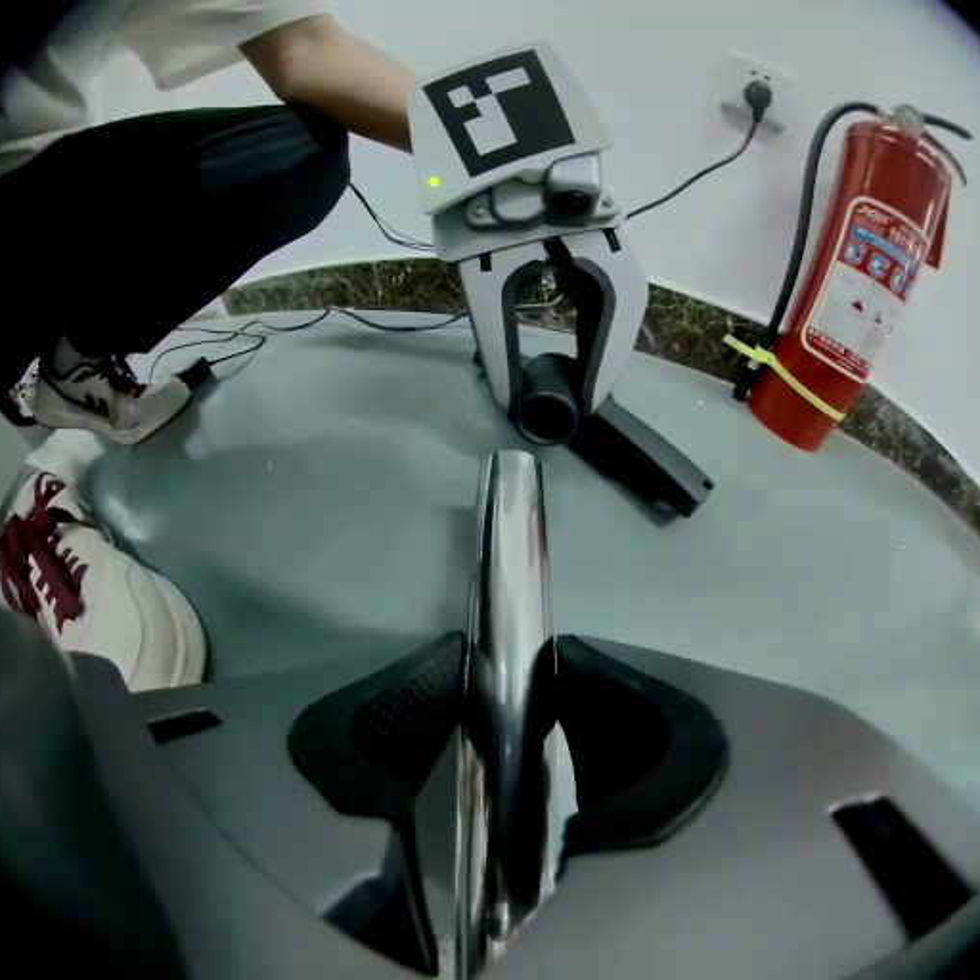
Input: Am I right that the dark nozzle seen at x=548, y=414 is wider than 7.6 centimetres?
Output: nope
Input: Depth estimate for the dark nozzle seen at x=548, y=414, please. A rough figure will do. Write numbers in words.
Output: seventeen centimetres
